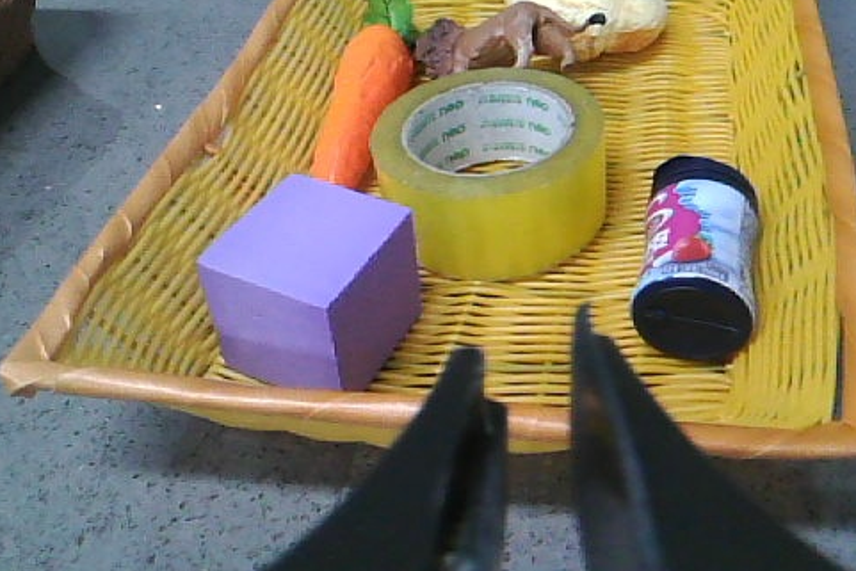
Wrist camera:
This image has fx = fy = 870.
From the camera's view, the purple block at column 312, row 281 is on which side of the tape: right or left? Left.
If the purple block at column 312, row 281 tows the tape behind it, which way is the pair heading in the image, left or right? Left.
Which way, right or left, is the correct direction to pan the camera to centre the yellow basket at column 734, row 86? Right.
